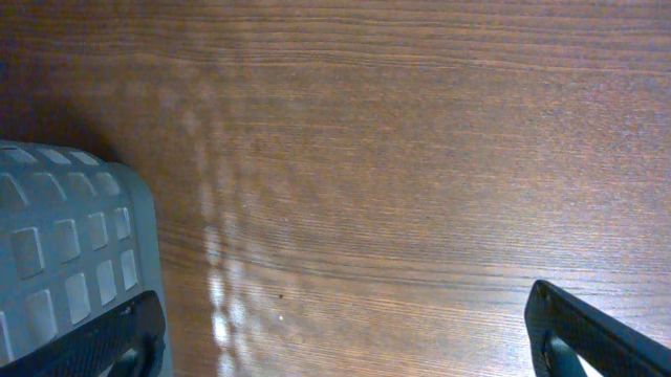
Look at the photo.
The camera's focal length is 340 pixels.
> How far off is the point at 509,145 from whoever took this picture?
23.8 cm
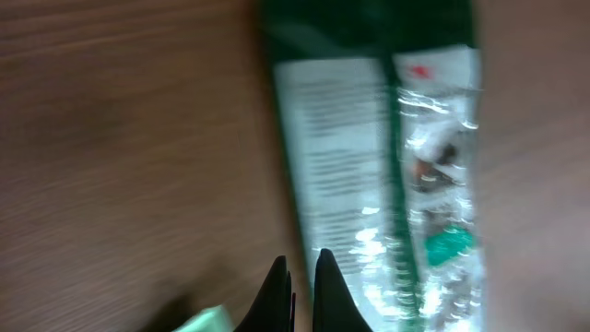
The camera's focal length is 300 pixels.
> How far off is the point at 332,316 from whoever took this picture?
6.4 cm
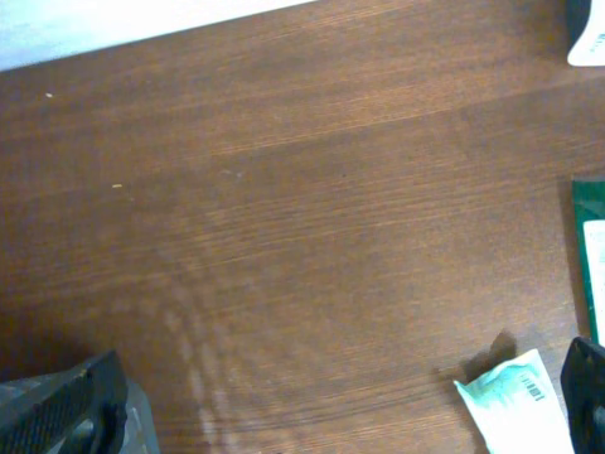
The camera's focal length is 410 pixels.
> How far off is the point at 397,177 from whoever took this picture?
39.6 cm
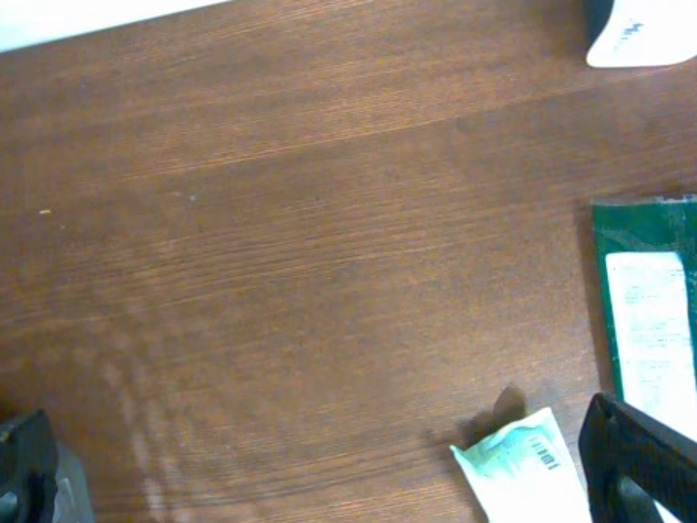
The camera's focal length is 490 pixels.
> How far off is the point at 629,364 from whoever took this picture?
37.8 cm
